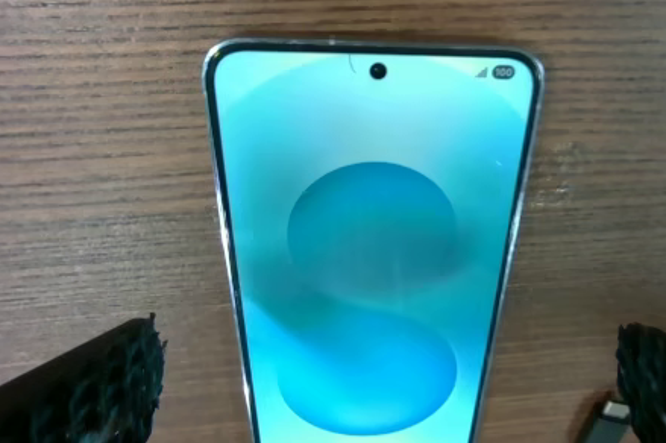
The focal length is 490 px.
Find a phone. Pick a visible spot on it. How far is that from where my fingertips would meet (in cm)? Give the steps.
Where the fingertips would meet: pixel (395, 348), depth ~ 9.5 cm
Phone: pixel (373, 134), depth ~ 10.9 cm
Forward = object depth - fingertip depth = 10.9 - 9.5 = 1.4 cm
Right of the fingertips ~ -0.5 cm
Down from the fingertips ~ -4.3 cm
Distance = sqrt(forward**2 + right**2 + down**2) = sqrt(1.4**2 + (-0.5)**2 + (-4.3)**2) = 4.5 cm
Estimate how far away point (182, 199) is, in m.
0.12
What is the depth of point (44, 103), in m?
0.11
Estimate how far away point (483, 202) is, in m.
0.12
